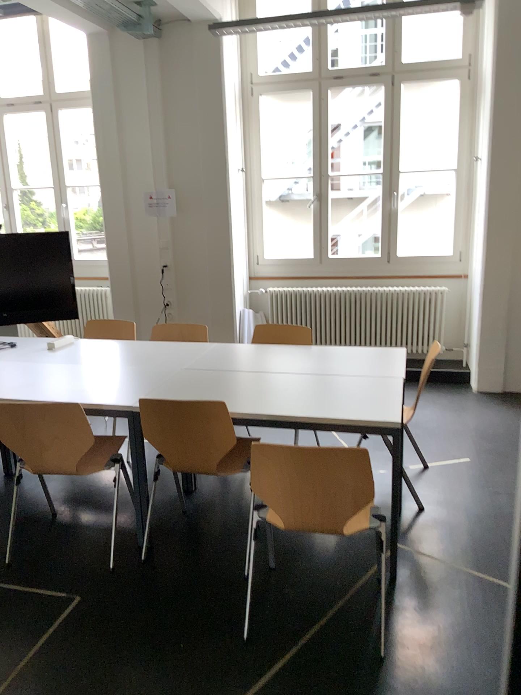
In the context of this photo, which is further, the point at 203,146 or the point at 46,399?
the point at 203,146

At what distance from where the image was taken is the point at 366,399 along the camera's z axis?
2639 millimetres

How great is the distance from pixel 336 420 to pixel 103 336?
2261mm

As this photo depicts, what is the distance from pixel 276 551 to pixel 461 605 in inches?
31.9

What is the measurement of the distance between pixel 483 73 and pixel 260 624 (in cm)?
417

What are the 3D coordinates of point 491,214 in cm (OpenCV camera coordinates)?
(179, -97, 446)

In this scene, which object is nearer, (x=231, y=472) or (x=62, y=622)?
(x=62, y=622)

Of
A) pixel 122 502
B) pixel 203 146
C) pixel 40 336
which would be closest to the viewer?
pixel 122 502

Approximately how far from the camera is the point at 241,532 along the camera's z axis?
2869 millimetres

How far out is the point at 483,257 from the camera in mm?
4551

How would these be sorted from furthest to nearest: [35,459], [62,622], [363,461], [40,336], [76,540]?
[40,336] > [76,540] > [35,459] > [62,622] > [363,461]

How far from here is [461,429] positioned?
4.08 m

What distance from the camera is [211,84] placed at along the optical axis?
4.77 m

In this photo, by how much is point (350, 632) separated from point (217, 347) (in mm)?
1818

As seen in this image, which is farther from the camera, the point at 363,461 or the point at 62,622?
the point at 62,622

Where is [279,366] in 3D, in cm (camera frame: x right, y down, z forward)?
(11, 14, 311)

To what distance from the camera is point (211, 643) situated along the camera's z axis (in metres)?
2.17

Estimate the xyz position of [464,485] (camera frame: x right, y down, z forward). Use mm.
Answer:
(1155, 824, 3258)

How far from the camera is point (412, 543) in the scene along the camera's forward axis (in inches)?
107

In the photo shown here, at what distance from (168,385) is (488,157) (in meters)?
3.09

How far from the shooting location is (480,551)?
2662mm

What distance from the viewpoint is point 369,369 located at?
3008 millimetres

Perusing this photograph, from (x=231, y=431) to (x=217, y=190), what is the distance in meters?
2.95
